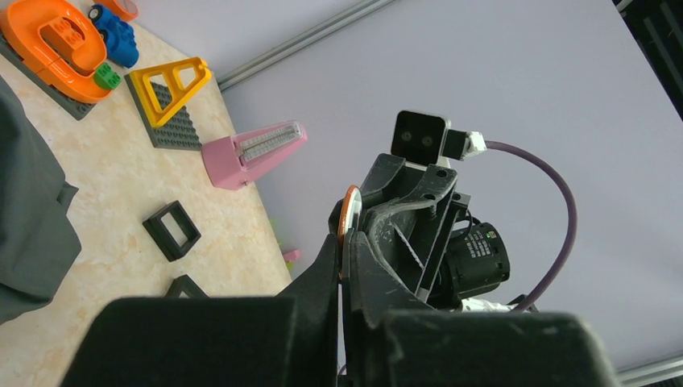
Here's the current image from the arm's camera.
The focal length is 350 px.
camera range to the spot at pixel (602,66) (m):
0.797
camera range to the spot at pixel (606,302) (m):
0.784
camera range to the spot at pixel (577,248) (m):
0.796
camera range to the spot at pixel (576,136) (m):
0.803
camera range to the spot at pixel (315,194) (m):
0.917
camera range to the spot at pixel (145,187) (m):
0.508
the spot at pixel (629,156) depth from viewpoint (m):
0.781
